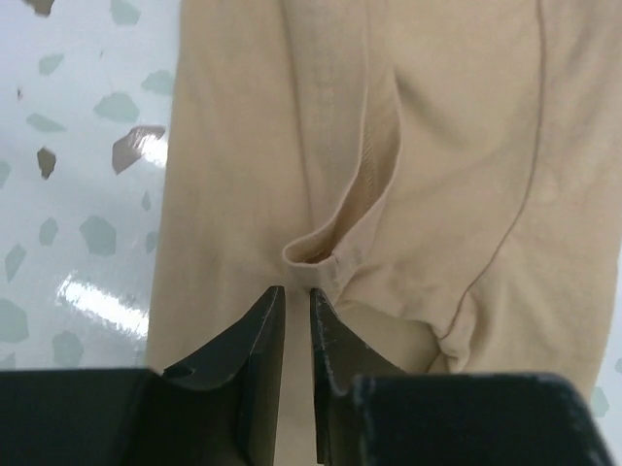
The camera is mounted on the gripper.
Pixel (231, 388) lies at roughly 6.1 cm from the camera.
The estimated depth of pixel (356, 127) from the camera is 15.4 cm.
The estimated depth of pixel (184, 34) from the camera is 16.2 cm.
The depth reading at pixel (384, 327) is 16.8 cm.
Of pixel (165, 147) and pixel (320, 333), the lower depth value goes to pixel (320, 333).
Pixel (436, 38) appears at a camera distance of 17.1 cm.
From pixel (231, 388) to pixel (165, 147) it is 13.1 cm.
